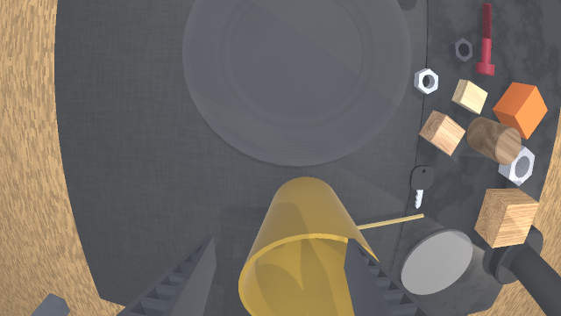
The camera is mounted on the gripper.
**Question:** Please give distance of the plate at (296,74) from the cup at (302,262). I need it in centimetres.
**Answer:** approx. 16.3 cm

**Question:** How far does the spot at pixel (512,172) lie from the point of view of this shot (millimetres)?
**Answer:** approx. 225 mm

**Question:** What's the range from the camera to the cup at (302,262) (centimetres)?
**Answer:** approx. 23.9 cm

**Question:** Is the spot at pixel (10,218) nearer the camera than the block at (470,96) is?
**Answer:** no

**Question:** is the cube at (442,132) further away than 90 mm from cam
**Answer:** yes

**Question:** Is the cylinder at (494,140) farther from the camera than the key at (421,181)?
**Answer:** no

